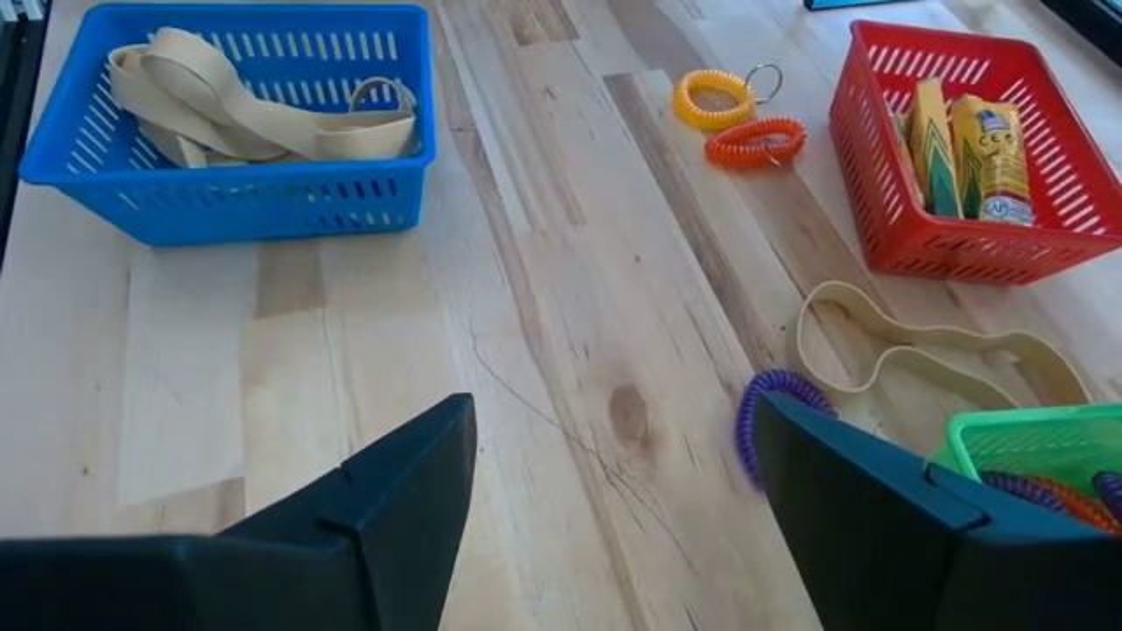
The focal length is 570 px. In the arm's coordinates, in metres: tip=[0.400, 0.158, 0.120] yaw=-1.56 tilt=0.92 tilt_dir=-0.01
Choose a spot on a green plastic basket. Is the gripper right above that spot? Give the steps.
Green plastic basket: at (1058, 444)
Going straight down, the gripper lands at: (588, 540)
Gap right in the image ≈ 0.184 m
Gap up in the image ≈ 0.033 m
Image right, in the arm's axes = (cos(yaw), sin(yaw)) = (cos(-1.56), sin(-1.56)) = (0.011, -1.000)
Image up, in the arm's axes = (-sin(yaw), cos(yaw)) = (1.000, 0.011)
Move = gap right × image right + gap up × image up = 0.184 × (0.011, -1.000) + 0.033 × (1.000, 0.011) = (0.035, -0.184) m
Target = tip + move = (0.400, 0.158) + (0.035, -0.184) = (0.435, -0.026) m
Distance to move = √(0.035² + (-0.184)²) = 0.187 m
Lined up (within 0.02 m)? 0.187 ≥ 0.02, so no
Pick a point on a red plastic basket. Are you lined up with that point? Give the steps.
Red plastic basket: at (917, 244)
Going straight down, the gripper lands at: (588, 540)
Gap right in the image ≈ 0.160 m
Gap up in the image ≈ 0.132 m
Image right, in the arm's axes = (cos(yaw), sin(yaw)) = (cos(-1.56), sin(-1.56)) = (0.011, -1.000)
Image up, in the arm's axes = (-sin(yaw), cos(yaw)) = (1.000, 0.011)
Move = gap right × image right + gap up × image up = 0.160 × (0.011, -1.000) + 0.132 × (1.000, 0.011) = (0.134, -0.159) m
Target = tip + move = (0.400, 0.158) + (0.134, -0.159) = (0.534, -0.001) m
Distance to move = √(0.134² + (-0.159)²) = 0.208 m
Lined up (within 0.02 m)? 0.208 ≥ 0.02, so no
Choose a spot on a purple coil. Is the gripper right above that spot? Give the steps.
Purple coil: at (777, 379)
Going straight down, the gripper lands at: (588, 540)
Gap right in the image ≈ 0.086 m
Gap up in the image ≈ 0.069 m
Image right, in the arm's axes = (cos(yaw), sin(yaw)) = (cos(-1.56), sin(-1.56)) = (0.011, -1.000)
Image up, in the arm's axes = (-sin(yaw), cos(yaw)) = (1.000, 0.011)
Move = gap right × image right + gap up × image up = 0.086 × (0.011, -1.000) + 0.069 × (1.000, 0.011) = (0.070, -0.085) m
Target = tip + move = (0.400, 0.158) + (0.070, -0.085) = (0.470, 0.073) m
Distance to move = √(0.070² + (-0.085)²) = 0.110 m
Lined up (within 0.02 m)? 0.110 ≥ 0.02, so no
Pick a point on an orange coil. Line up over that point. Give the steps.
Orange coil: at (738, 149)
Going straight down, the gripper lands at: (588, 540)
Gap right in the image ≈ 0.089 m
Gap up in the image ≈ 0.214 m
Image right, in the arm's axes = (cos(yaw), sin(yaw)) = (cos(-1.56), sin(-1.56)) = (0.011, -1.000)
Image up, in the arm's axes = (-sin(yaw), cos(yaw)) = (1.000, 0.011)
Move = gap right × image right + gap up × image up = 0.089 × (0.011, -1.000) + 0.214 × (1.000, 0.011) = (0.215, -0.087) m
Target = tip + move = (0.400, 0.158) + (0.215, -0.087) = (0.615, 0.071) m
Distance to move = √(0.215² + (-0.087)²) = 0.232 m
Lined up to begin with (within 0.02 m)? 0.232 ≥ 0.02, so no
